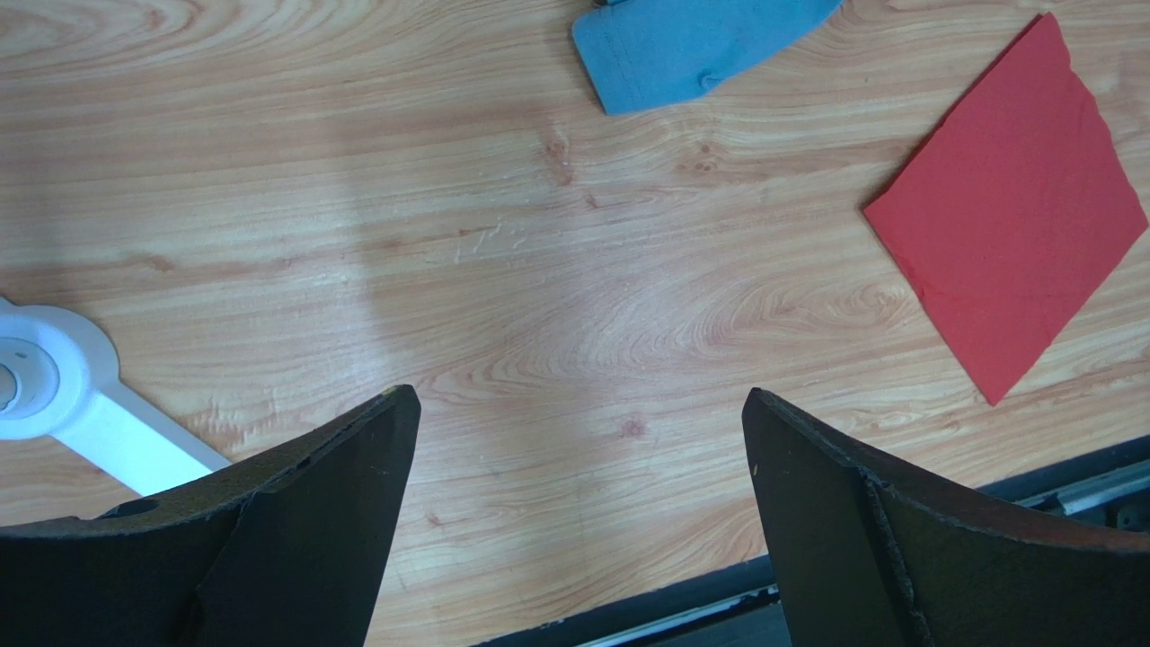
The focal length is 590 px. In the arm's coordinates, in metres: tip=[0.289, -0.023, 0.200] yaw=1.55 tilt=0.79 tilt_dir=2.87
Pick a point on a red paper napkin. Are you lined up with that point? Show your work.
Red paper napkin: pixel (1008, 218)
Spot straight below the gripper: (498, 323)
Offset right in the image ≈ 0.367 m
Offset up in the image ≈ 0.072 m
Image right, in the arm's axes = (cos(yaw), sin(yaw)) = (cos(1.55), sin(1.55)) = (0.021, 1.000)
Image up, in the arm's axes = (-sin(yaw), cos(yaw)) = (-1.000, 0.021)
Move = offset right · image right + offset up · image up = 0.367 · (0.021, 1.000) + 0.072 · (-1.000, 0.021) = (-0.064, 0.369) m
Target = tip + move = (0.289, -0.023) + (-0.064, 0.369) = (0.225, 0.346) m
Length of the move = √((-0.064)² + 0.369²) = 0.375 m
Lined up (within 0.02 m)? 0.375 ≥ 0.02, so no
